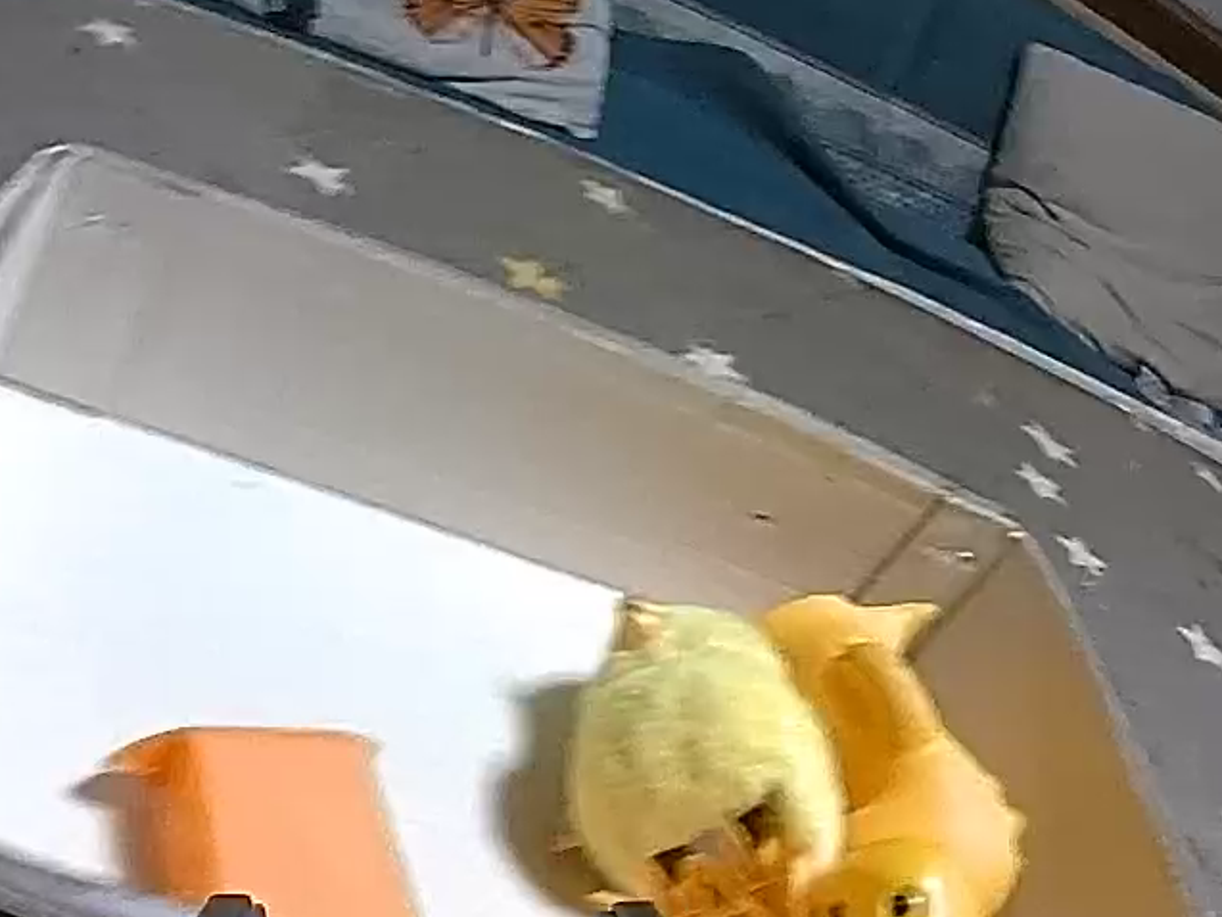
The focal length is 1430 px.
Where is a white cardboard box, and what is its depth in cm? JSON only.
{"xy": [185, 455], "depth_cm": 34.7}
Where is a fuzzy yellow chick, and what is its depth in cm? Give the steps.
Pixel: (695, 731)
Edge pixels: (569, 762), (819, 721)
Size in the image = √((819 − 569)² + (762 − 721)²) = 253 px
Actual size ≈ 5.2 cm
Distance from the camera = focal length × actual size / size in the image = 1430 × 5.2 / 253 = 29.4 cm
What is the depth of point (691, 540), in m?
0.374
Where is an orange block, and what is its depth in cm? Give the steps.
Pixel: (281, 818)
Edge pixels: (131, 839), (395, 846)
Size in the image = √((395 − 131)² + (846 − 839)²) = 264 px
Actual size ≈ 4.8 cm
Distance from the camera = focal length × actual size / size in the image = 1430 × 4.8 / 264 = 26.0 cm
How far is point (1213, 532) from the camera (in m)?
0.645
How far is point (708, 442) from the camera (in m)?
0.356
